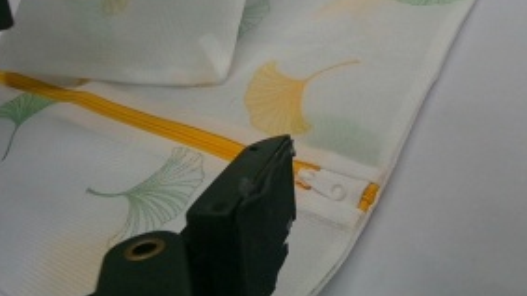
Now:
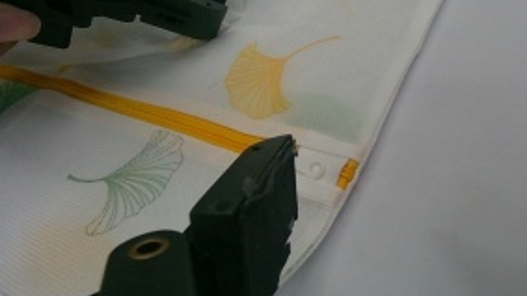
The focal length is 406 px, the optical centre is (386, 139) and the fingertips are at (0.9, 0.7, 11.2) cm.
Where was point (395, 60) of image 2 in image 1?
[413, 86]
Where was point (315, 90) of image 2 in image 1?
[335, 112]
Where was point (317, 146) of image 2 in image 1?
[338, 168]
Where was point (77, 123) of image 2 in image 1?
[96, 138]
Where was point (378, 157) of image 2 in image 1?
[398, 181]
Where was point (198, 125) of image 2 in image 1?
[218, 143]
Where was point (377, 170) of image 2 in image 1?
[397, 194]
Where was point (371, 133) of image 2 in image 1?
[390, 156]
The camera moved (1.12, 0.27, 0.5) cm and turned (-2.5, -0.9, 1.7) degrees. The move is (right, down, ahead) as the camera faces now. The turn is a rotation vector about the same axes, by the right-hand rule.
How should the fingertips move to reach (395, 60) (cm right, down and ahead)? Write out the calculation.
Same point in image 1: (413, 86)
Lens distortion: small
With the camera's turn undone = (413, 86) rotated by (2.5, 0.9, -1.7) degrees = (418, 67)
Shift in x = 418 - 395 = 23 px
Pixels from centre = 418 - 386 = 32 px
Depth = (focal length * move right - pixels from centre * move ahead) / shift = (406 * 1.12 - 32 * 0.5) / 23 = (454.72 - 16) / 23 = 438.72 / 23 = 19.1 cm
Right of the camera = (x - centre x) * depth / focal length = (395 - 386) * 19.1 / 406 = 0.4 cm
Down from the camera = (y - centre y) * depth / focal length = (60 - 139) * 19.1 / 406 = -3.7 cm
Offset = (right, down, depth) - fingertips = (0.4, -3.7, 19.1) - (0.9, 0.7, 11.2) = (-0.5, -4.4, 7.9) cm
Between the fingers? no
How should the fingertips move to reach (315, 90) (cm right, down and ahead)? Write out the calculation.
Same point in image 1: (335, 112)
Lens distortion: small
With the camera's turn undone = (335, 112) rotated by (2.5, 0.9, -1.7) degrees = (340, 96)
Shift in x = 340 - 315 = 25 px
Pixels from centre = 340 - 386 = -46 px
Depth = (focal length * move right - pixels from centre * move ahead) / shift = (406 * 1.12 - (-46) * 0.5) / 25 = (454.72 - (-23)) / 25 = 477.72 / 25 = 19.1 cm
Right of the camera = (x - centre x) * depth / focal length = (315 - 386) * 19.1 / 406 = -3.3 cm
Down from the camera = (y - centre y) * depth / focal length = (90 - 139) * 19.1 / 406 = -2.3 cm
Offset = (right, down, depth) - fingertips = (-3.3, -2.3, 19.1) - (0.9, 0.7, 11.2) = (-4.2, -3.0, 7.9) cm
Between the fingers? no
